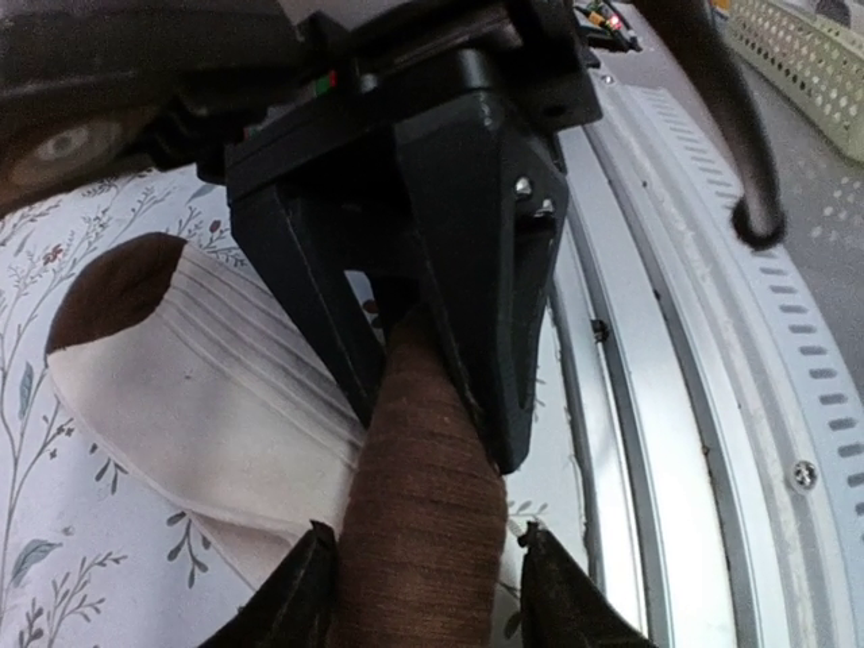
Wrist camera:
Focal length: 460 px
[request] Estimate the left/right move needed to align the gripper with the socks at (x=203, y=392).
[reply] It's 2.9 in left.
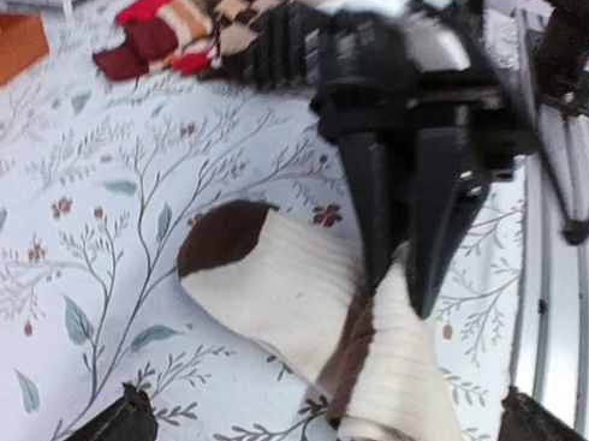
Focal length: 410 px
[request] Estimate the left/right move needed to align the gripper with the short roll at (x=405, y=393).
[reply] It's 1.1 in right.
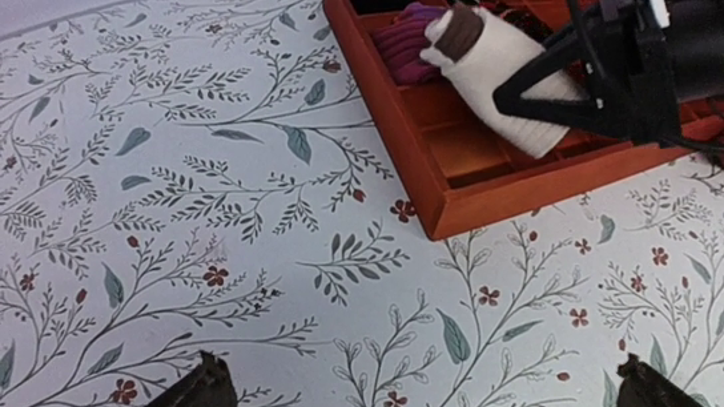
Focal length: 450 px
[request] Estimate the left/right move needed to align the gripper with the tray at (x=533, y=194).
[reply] It's 2.9 in right.
